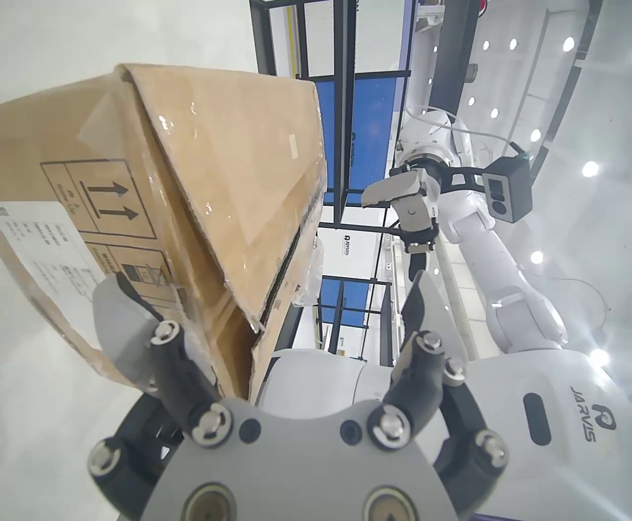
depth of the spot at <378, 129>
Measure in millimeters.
approximately 2564 mm

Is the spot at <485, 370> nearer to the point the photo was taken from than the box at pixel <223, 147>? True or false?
false

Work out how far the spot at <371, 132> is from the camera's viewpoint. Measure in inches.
approximately 102.2 in

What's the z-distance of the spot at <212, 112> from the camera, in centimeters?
approximately 10.8 cm

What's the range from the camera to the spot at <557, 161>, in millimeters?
approximately 2923 mm

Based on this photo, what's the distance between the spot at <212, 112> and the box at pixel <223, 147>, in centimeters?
approximately 1.6 cm

